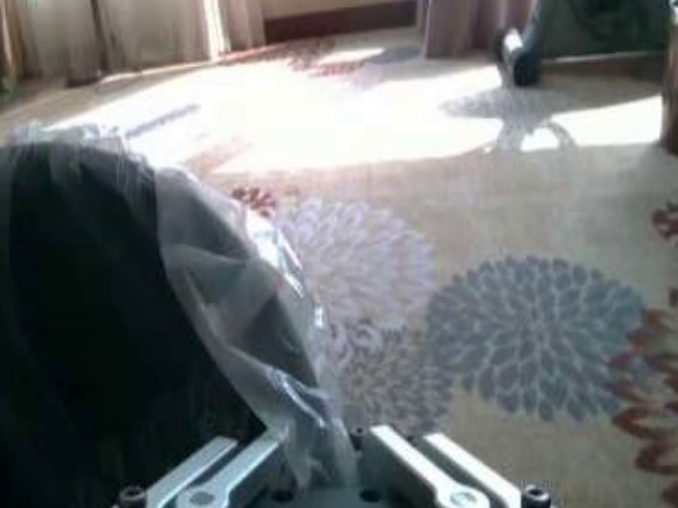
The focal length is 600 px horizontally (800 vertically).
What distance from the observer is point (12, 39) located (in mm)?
2838

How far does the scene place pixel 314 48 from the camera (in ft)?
8.986

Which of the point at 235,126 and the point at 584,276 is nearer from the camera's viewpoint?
the point at 584,276

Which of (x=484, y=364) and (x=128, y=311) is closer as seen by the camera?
(x=128, y=311)

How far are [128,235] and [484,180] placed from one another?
135.1 cm

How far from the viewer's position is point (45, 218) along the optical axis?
19.2 centimetres

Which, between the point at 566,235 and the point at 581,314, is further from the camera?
the point at 566,235

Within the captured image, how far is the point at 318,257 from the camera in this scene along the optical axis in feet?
4.159

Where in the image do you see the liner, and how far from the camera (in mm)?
(237, 281), 187 mm

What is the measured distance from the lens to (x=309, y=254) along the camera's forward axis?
4.197 feet

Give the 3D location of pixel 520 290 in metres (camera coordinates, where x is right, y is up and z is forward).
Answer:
(0.320, -0.049, 1.116)

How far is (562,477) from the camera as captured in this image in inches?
31.21

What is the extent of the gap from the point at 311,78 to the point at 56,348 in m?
2.237

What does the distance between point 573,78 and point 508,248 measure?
0.963 meters

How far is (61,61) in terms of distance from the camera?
9.793 ft

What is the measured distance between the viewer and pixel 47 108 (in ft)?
8.179

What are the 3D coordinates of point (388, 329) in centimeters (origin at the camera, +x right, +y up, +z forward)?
(8.3, -9.8, 106.1)

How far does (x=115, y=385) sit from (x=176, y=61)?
288.1 centimetres
